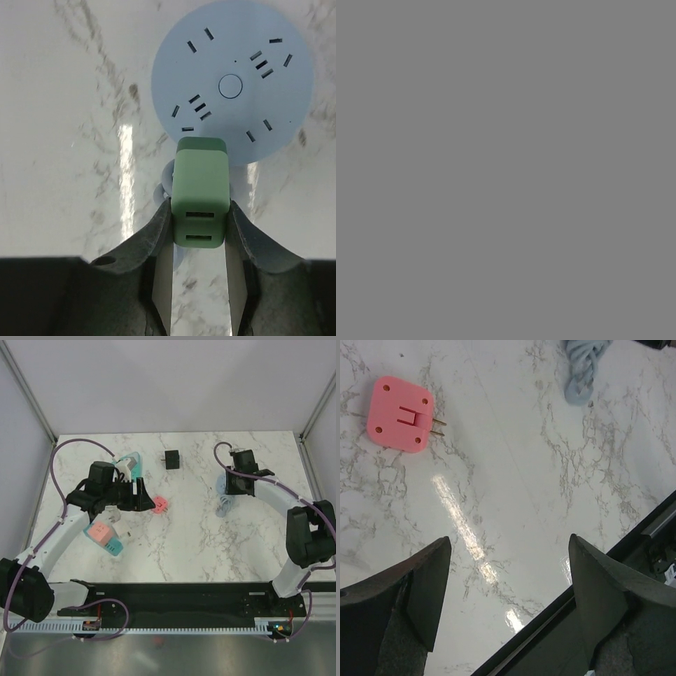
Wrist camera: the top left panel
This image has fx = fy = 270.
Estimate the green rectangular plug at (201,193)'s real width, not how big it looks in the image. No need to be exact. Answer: 26 millimeters.
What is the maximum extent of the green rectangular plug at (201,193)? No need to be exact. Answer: 58 millimeters.
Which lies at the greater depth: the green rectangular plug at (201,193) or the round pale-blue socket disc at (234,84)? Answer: The round pale-blue socket disc.
